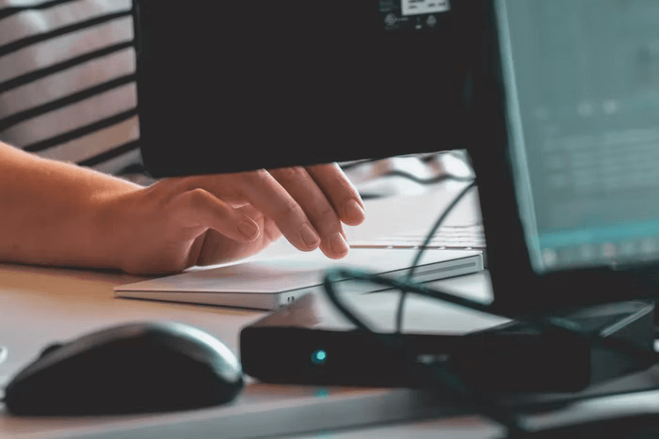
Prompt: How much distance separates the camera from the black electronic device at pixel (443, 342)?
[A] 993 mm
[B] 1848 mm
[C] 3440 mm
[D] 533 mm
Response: D

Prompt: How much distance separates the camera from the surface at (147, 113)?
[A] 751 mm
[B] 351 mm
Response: A

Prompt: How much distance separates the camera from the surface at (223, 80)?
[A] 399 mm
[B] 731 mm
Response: B

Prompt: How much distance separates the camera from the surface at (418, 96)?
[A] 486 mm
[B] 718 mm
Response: B

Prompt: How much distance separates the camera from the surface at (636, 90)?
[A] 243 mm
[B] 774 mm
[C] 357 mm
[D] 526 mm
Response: D

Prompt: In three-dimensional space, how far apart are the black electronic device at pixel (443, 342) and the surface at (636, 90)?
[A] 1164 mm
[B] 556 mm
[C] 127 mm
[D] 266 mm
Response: C

